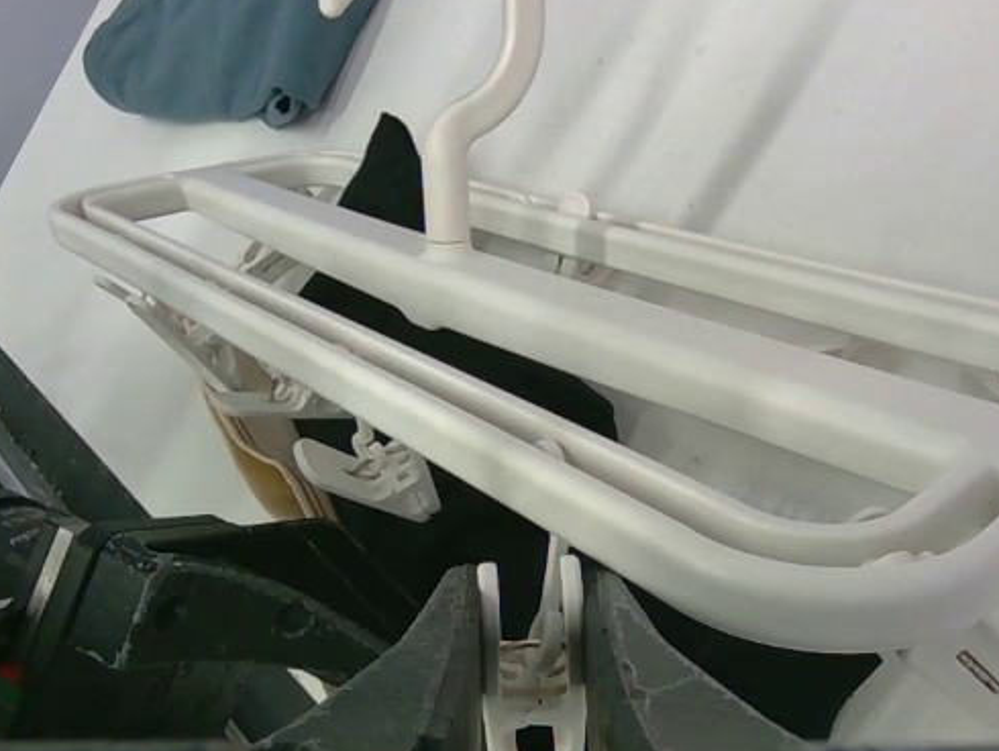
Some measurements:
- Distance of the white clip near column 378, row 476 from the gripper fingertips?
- 111 millimetres
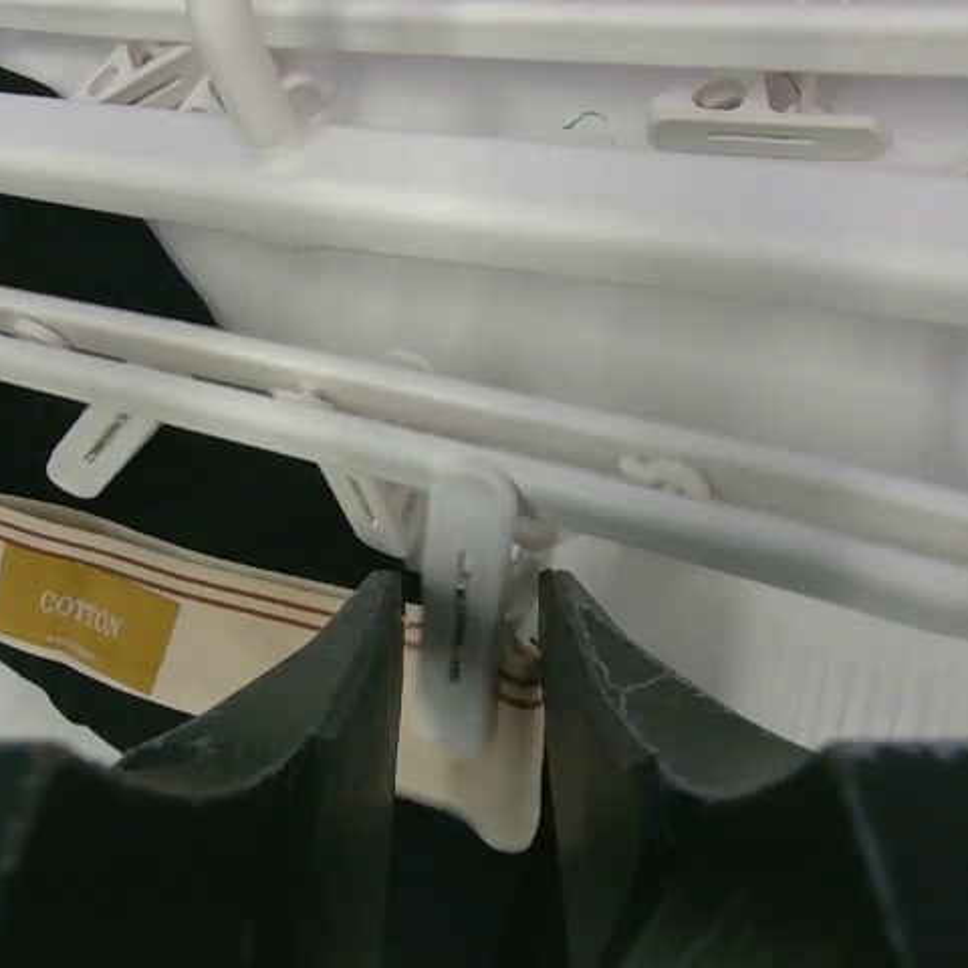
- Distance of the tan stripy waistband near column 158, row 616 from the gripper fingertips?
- 97 millimetres
